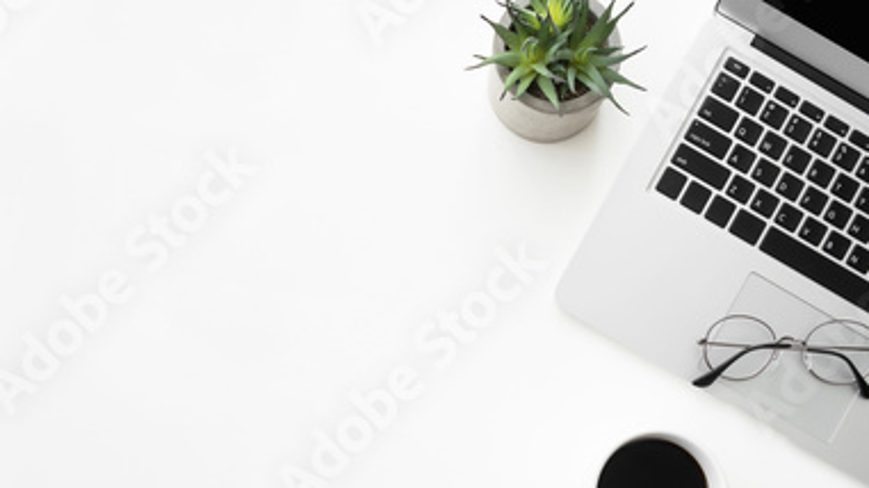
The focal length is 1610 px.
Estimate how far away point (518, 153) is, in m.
1.09
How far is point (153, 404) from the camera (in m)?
1.08
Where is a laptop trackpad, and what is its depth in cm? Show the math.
Position in the image: (788, 366)
Opposite edges: (753, 274), (819, 438)
Size in pixels = √((819 - 753)² + (438 - 274)²) = 177 px
Actual size ≈ 11.9 cm
Distance from the camera = focal length · actual size / size in pixels = 1610 · 11.9 / 177 = 108.2 cm
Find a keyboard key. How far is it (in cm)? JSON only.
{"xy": [822, 270], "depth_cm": 107.1}
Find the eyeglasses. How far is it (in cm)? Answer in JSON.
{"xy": [817, 352], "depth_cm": 106.7}
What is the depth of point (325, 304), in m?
1.08
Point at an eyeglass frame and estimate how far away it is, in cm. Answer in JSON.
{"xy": [790, 347], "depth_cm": 106.6}
